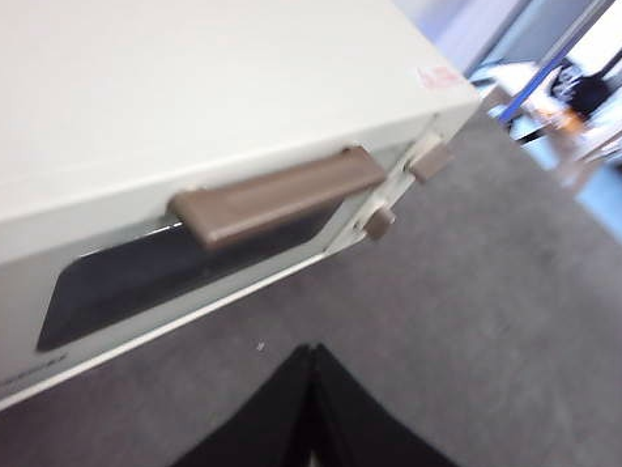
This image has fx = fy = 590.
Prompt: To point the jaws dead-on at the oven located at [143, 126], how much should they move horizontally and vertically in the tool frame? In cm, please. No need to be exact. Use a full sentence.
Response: Aligning the claw with the oven in the tool frame takes 7 cm to the left and 3 cm up.

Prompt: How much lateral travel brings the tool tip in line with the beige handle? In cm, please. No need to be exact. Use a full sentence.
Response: Measured sideways from the fingers, the position of the beige handle is 2 cm to the left.

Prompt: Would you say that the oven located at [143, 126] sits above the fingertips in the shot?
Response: Yes.

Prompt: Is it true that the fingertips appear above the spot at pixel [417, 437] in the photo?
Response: Yes.

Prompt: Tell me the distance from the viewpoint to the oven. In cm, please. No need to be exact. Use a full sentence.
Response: From the viewpoint of this photo, the oven is 25 cm away.

